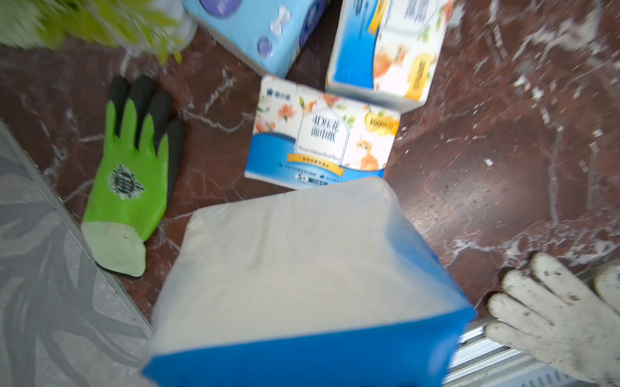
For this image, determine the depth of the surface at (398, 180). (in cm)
27.1 cm or so.
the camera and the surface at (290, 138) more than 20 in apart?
No.
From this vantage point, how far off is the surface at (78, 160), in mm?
About 294 mm from the camera.
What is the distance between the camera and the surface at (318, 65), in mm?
The surface at (318, 65) sits about 255 mm away.
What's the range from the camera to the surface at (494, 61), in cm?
Roughly 24.2 cm from the viewpoint.
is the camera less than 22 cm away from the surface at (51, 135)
No.
